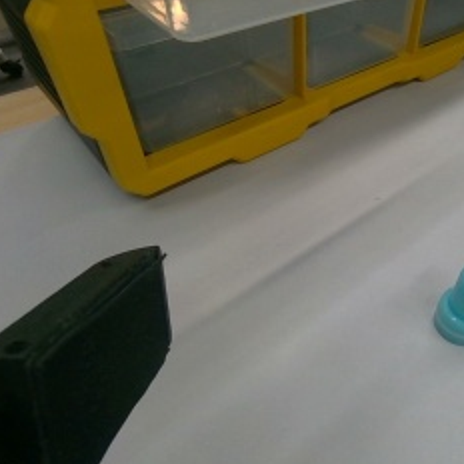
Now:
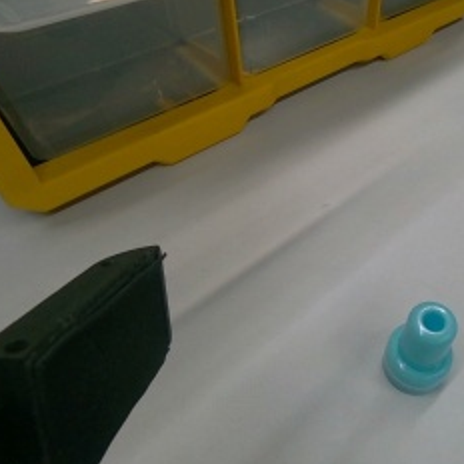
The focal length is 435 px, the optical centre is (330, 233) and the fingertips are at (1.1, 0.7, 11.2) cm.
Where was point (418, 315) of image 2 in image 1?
out of view
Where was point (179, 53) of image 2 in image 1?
[247, 70]
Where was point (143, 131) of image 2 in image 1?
[224, 132]
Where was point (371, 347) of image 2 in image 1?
[422, 308]
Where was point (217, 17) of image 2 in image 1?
[287, 40]
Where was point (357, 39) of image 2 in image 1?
[397, 62]
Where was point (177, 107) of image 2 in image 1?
[250, 114]
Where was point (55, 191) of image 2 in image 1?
[157, 177]
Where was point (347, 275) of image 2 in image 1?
[399, 252]
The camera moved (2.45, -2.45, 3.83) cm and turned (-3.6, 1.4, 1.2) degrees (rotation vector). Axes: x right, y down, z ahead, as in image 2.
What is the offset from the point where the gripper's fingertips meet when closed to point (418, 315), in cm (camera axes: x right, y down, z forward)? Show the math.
Match in image 1: out of view, so can't triangulate
Estimated depth ≈ 15.1 cm
Right of the camera = (x - centre x) * depth / focal length = (418 - 330) * 15.1 / 435 = 3.1 cm
Down from the camera = (y - centre y) * depth / focal length = (315 - 233) * 15.1 / 435 = 2.8 cm
Offset = (right, down, depth) - fingertips = (3.1, 2.8, 15.1) - (1.1, 0.7, 11.2) = (2.0, 2.1, 3.9) cm
Is that point where the fingertips would close? no
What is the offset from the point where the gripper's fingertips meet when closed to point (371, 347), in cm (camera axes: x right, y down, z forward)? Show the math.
Match in image 1: (422, 308)
Lens distortion: small
With the camera's turn undone = (422, 308) rotated by (3.6, -1.4, -1.2) degrees = (411, 278)
Shift in y = 278 - 347 = -69 px
Pixels from centre = 278 - 233 = 45 px
Depth = (focal length * move down - pixels from centre * move ahead) / shift = (435 * (-2.45) - 45 * 3.83) / (-69) = (-1065.75 - 172.35) / (-69) = -1238.1 / (-69) = 17.9 cm
Right of the camera = (x - centre x) * depth / focal length = (371 - 330) * 17.9 / 435 = 1.7 cm
Down from the camera = (y - centre y) * depth / focal length = (347 - 233) * 17.9 / 435 = 4.7 cm
Offset = (right, down, depth) - fingertips = (1.7, 4.7, 17.9) - (1.1, 0.7, 11.2) = (0.6, 4.0, 6.7) cm
Is that point where the fingertips would close? no
